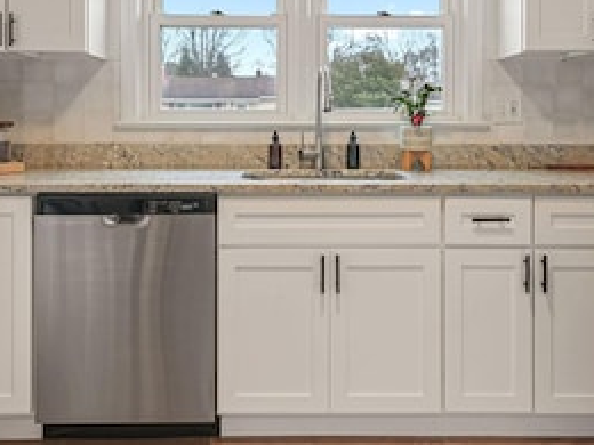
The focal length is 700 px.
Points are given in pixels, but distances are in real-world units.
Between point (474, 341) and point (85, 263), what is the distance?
138 centimetres

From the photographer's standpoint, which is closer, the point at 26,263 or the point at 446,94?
the point at 26,263

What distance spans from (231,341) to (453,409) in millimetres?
816

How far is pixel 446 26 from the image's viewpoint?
3.14m

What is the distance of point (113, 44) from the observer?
3035 mm

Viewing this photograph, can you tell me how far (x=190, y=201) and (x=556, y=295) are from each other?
1322mm

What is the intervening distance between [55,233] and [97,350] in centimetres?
43

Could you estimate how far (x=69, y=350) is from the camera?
2.48 m

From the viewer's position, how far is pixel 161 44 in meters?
3.12

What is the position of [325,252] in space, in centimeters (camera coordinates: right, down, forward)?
(10, 10, 250)

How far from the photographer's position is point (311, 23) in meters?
3.10

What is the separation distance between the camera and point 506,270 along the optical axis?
252cm

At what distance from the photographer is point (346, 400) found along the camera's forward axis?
2.57m

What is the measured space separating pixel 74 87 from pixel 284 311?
141 centimetres

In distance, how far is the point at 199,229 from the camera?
2.45 m

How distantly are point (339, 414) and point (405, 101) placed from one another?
1.29 m

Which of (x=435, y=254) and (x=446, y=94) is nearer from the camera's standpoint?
(x=435, y=254)

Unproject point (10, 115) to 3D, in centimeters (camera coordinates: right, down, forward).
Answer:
(-127, -48, 305)

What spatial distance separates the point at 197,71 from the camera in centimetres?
314

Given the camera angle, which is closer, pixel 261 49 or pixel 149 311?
pixel 149 311

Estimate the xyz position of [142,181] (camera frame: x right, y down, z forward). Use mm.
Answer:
(-549, -152, 2490)
